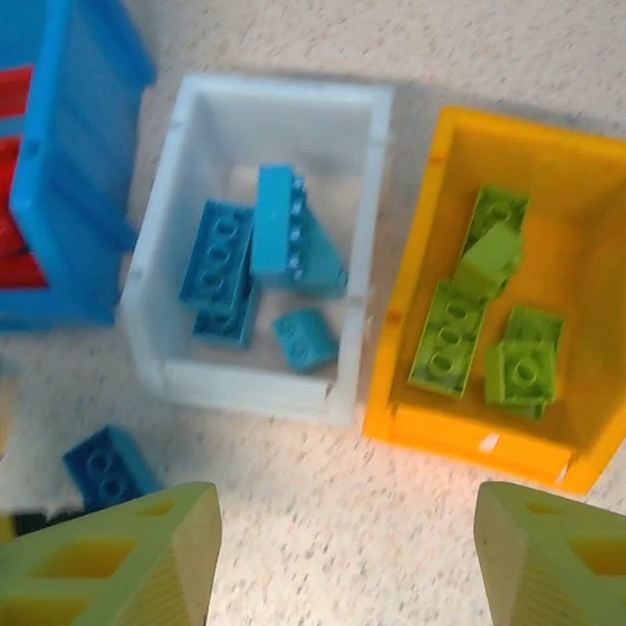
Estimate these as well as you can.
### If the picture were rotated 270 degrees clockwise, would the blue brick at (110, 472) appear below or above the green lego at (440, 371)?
below

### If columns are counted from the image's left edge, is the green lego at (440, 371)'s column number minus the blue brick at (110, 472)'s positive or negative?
positive

